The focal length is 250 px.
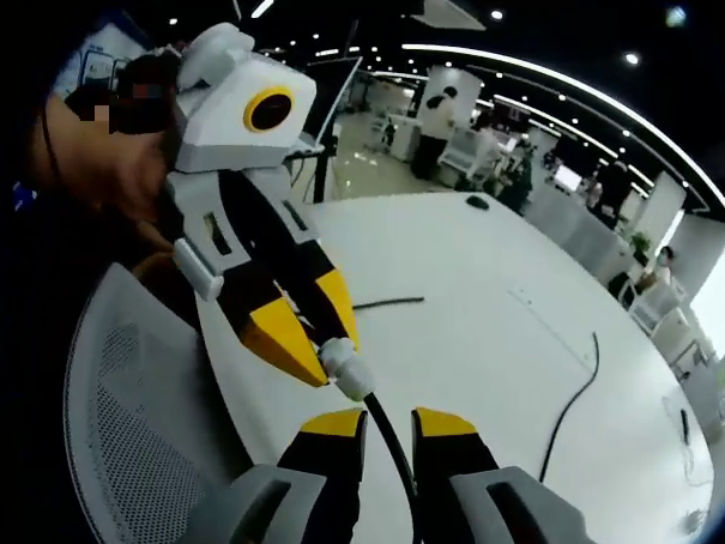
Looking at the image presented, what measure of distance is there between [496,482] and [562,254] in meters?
1.09

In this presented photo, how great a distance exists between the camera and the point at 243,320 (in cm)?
9.4

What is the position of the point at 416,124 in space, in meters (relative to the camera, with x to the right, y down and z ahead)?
(0.790, -2.303, 3.388)

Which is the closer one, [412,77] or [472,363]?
[472,363]

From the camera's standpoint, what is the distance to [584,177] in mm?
2160

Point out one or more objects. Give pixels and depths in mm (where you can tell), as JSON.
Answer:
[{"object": "gland", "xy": [343, 363], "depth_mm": 110}, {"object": "cable", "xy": [392, 451]}]

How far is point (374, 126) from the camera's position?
13.332 ft

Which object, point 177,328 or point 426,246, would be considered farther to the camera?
point 426,246

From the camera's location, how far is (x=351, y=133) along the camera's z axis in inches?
175.03

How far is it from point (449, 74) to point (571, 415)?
19.094 feet

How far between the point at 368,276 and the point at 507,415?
0.33 meters

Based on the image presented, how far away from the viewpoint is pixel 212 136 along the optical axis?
82mm

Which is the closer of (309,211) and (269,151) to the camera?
(269,151)

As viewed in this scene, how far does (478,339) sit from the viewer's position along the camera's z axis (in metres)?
0.38

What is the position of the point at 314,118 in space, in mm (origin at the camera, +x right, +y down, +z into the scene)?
(-121, -375, 529)

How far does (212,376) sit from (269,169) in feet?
0.89

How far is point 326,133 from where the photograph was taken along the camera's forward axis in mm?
643

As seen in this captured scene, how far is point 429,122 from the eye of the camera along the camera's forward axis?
3001mm
